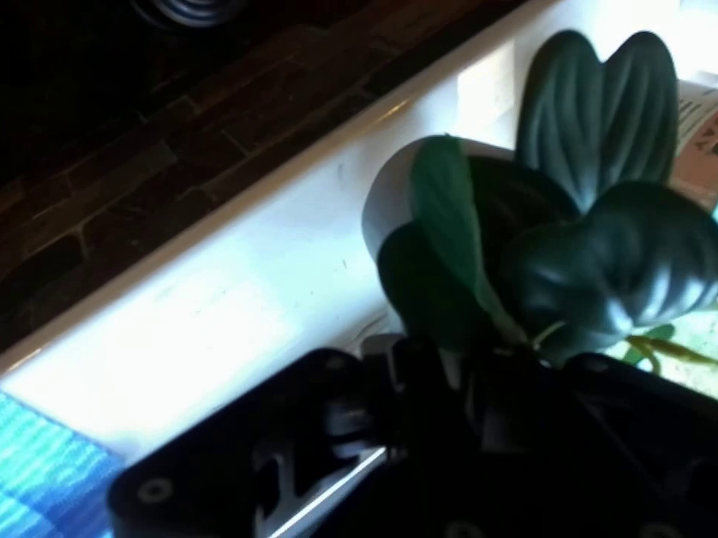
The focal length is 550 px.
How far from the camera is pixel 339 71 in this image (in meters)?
0.316

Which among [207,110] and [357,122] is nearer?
[357,122]

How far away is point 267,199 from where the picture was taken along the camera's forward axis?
21.3cm

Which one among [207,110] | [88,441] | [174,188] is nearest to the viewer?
[88,441]

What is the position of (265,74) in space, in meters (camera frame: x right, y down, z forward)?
(-0.061, -0.127, 0.356)

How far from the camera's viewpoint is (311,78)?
32.4 cm

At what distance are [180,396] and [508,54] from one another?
0.663 feet

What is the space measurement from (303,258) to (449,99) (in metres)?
0.091

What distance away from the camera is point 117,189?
315 mm

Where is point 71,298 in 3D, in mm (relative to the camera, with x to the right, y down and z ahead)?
(-132, 14, 243)

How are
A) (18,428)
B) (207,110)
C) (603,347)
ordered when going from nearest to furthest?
(603,347)
(18,428)
(207,110)

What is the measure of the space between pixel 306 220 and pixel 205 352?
0.230ft

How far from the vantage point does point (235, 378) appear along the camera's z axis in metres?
0.242

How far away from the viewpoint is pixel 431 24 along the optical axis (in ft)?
1.025

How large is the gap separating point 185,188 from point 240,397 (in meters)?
0.198

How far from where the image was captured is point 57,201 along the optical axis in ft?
1.100

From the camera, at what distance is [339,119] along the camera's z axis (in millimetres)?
275

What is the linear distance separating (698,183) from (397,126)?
4.28 inches

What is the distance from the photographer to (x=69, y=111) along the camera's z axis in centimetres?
39.7

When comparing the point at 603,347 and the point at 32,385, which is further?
the point at 32,385

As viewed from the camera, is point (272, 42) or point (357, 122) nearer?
point (357, 122)

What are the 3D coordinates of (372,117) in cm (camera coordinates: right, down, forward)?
(0.5, -6.1, 22.3)

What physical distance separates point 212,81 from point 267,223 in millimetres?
217
